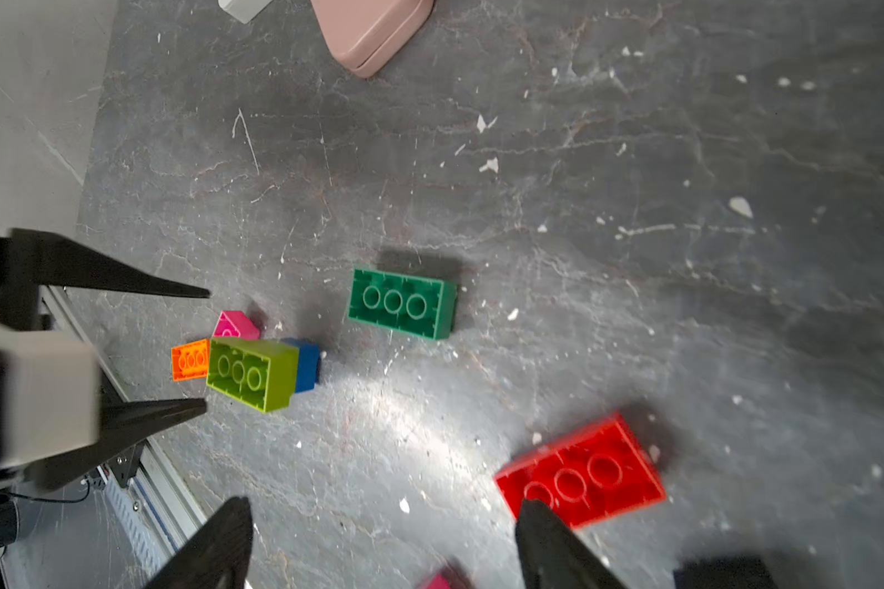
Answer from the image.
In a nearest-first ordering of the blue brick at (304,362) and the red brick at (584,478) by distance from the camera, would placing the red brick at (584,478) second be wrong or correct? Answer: Wrong.
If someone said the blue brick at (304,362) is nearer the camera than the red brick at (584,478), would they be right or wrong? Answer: Wrong.
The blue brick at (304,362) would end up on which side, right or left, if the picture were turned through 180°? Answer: Right.
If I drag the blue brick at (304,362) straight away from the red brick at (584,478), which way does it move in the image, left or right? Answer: Left.
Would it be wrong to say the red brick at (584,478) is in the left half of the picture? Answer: Yes.
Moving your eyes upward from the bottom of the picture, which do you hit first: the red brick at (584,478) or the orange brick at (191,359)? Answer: The red brick.
